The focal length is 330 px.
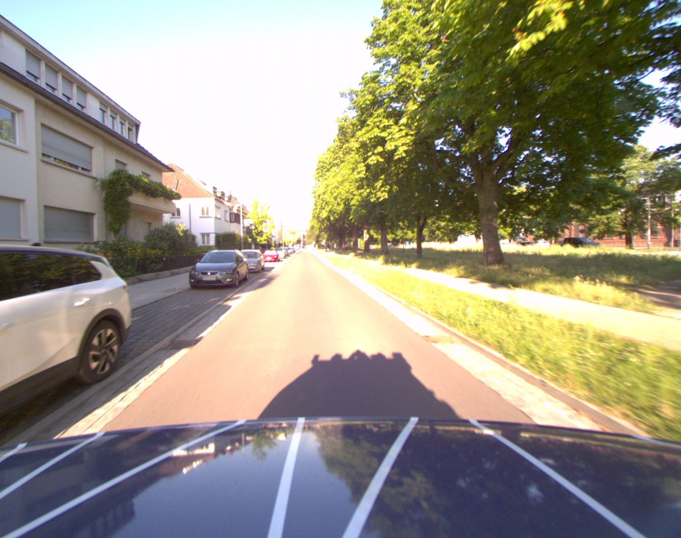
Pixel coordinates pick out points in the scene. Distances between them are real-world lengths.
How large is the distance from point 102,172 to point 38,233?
5.25m

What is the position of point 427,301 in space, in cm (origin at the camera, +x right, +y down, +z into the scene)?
(193, 73, 806)

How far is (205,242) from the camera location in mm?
35467

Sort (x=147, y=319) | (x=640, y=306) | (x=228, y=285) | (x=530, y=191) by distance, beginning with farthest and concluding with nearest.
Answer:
1. (x=530, y=191)
2. (x=228, y=285)
3. (x=147, y=319)
4. (x=640, y=306)

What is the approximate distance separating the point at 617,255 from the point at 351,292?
11321 millimetres

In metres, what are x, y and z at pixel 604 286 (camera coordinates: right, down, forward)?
(5.82, 0.35, 8.28)

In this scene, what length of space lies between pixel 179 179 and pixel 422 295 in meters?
35.6

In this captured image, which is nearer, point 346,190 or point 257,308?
point 257,308

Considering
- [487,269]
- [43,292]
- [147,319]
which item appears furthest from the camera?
[487,269]

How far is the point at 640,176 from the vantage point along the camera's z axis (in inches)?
1375

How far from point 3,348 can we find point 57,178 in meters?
13.3

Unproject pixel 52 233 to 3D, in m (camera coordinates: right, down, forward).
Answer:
(-11.32, -1.36, 11.79)

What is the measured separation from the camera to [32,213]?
1047 cm

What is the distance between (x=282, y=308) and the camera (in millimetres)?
8861

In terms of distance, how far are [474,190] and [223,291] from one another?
12498 millimetres

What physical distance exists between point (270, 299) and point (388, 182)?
958 cm

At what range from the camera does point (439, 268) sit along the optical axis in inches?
614

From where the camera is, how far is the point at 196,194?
114ft

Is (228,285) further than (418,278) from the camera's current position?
Yes

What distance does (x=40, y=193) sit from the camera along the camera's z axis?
10954mm

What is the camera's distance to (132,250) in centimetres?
1306

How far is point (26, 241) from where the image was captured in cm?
1019

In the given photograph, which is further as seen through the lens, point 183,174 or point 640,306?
point 183,174
